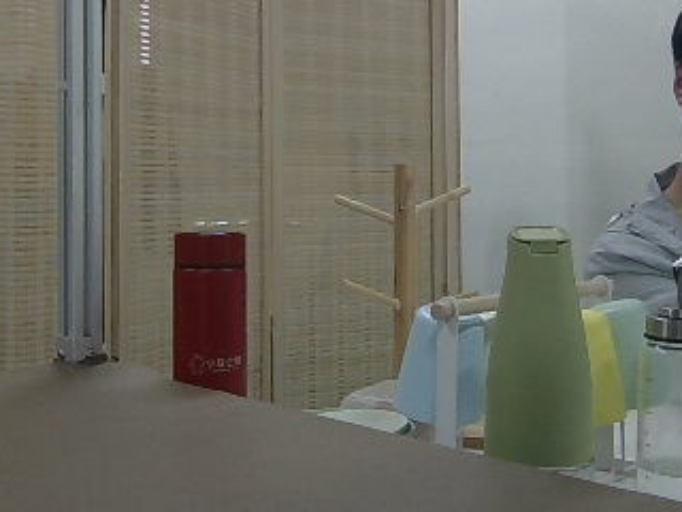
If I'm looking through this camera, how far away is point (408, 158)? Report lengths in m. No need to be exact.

1.96 m

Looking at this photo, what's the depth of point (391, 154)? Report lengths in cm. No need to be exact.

193 cm

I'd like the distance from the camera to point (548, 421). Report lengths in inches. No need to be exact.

25 in

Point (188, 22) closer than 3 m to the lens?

yes

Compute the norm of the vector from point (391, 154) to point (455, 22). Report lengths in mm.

398 mm

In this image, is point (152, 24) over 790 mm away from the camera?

yes

